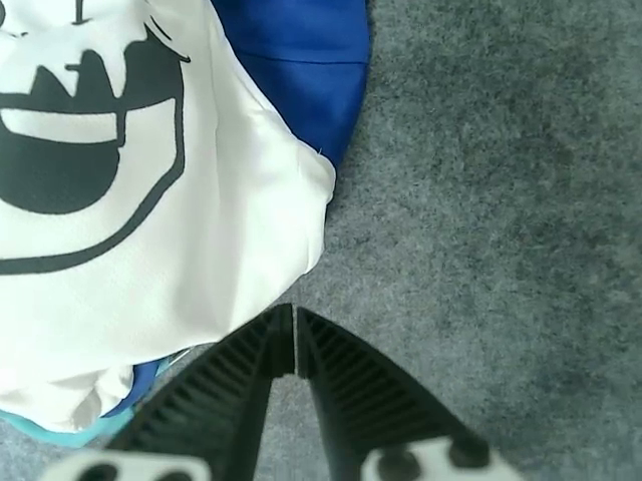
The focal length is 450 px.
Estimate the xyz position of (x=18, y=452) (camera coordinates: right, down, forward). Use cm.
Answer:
(-18.7, 13.1, 28.0)

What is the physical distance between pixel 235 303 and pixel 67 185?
0.236 ft

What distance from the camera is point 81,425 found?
0.20 metres

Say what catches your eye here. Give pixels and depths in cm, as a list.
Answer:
- blue shirt [290,71]: 21.9 cm
- white printed shirt [130,200]: 14.4 cm

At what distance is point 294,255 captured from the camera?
0.596 feet

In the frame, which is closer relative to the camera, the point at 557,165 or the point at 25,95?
the point at 25,95

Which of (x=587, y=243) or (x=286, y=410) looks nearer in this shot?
(x=587, y=243)

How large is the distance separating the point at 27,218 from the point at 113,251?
0.080 feet

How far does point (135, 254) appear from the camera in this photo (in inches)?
5.71

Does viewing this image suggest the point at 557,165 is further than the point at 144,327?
Yes

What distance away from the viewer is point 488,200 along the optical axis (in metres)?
0.23

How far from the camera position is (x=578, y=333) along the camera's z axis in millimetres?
244

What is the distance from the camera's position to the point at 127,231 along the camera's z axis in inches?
5.64

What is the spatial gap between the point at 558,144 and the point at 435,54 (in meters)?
0.07

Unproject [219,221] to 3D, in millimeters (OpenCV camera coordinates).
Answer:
(-39, -8, 174)

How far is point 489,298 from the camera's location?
0.24 meters

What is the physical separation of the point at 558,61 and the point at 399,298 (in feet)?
0.46

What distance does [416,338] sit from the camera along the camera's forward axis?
0.25m
